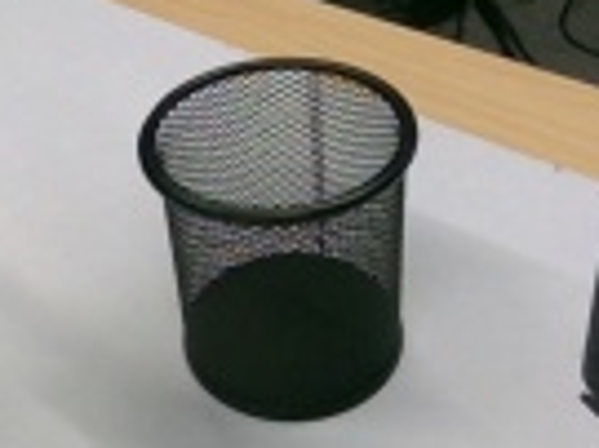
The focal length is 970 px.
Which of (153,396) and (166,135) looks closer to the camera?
(166,135)

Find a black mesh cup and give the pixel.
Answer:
[281,237]

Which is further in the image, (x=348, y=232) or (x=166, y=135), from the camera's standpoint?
(x=166, y=135)

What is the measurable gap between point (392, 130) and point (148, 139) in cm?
8.1

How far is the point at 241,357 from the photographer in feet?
1.09

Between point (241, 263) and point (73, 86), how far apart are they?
264mm

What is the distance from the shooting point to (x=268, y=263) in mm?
299

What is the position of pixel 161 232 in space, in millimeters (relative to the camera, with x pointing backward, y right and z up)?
(-429, -62, -4)

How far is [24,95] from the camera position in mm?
519

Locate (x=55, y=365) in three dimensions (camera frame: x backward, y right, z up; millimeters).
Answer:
(-370, -96, -56)

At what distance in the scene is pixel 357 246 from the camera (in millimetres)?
305

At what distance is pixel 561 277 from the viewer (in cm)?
39.9

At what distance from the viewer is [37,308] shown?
0.39 meters

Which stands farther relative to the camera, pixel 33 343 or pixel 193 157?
pixel 33 343

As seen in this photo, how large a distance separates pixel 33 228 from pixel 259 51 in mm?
211

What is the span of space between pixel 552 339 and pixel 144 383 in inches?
5.95

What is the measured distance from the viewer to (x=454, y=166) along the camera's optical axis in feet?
1.49

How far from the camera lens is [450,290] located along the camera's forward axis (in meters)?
0.40
